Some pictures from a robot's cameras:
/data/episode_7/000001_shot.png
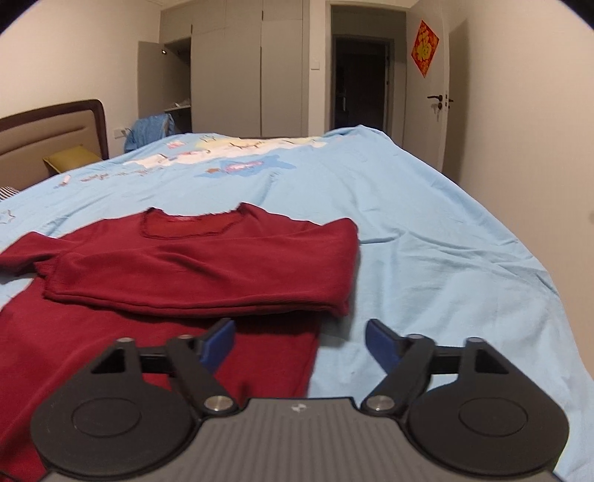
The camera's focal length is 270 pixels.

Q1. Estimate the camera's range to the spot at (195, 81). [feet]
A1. 8.0

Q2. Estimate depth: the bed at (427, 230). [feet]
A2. 1.1

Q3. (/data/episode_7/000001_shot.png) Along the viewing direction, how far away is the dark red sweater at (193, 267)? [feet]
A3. 0.9

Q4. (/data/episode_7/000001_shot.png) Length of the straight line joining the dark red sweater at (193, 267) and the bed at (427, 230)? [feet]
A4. 1.0

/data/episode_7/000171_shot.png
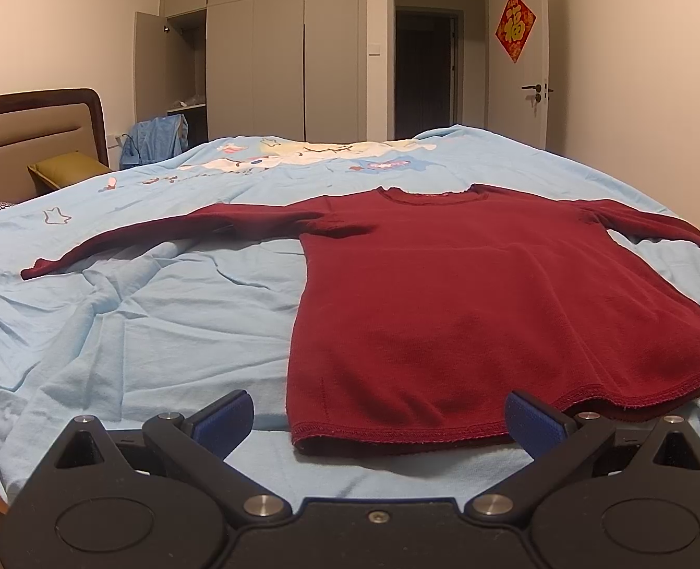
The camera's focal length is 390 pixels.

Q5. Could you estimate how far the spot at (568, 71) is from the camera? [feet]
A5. 7.3

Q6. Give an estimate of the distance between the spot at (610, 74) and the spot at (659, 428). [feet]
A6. 8.6

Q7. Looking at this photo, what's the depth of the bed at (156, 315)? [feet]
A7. 1.0

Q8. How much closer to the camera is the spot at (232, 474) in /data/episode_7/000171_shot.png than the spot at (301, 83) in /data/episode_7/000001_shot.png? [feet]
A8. 7.6

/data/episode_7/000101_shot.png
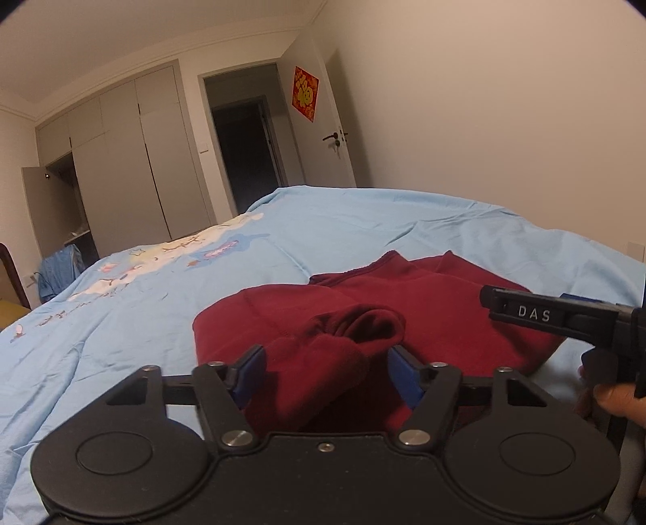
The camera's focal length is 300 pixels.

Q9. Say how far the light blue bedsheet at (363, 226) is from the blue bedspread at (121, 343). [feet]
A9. 1.7

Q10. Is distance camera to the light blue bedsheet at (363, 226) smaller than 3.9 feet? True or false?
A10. True

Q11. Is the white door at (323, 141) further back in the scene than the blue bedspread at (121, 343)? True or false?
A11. True

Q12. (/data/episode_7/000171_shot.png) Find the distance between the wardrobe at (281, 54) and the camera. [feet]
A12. 8.9

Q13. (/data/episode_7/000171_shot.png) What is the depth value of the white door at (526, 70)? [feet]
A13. 7.2

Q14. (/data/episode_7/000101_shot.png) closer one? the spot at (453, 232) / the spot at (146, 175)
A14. spot at (453, 232)

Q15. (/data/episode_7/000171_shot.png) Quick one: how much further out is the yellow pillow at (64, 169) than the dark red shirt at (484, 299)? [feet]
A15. 3.7

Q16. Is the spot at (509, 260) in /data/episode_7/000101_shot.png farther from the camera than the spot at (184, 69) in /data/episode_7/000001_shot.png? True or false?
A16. False

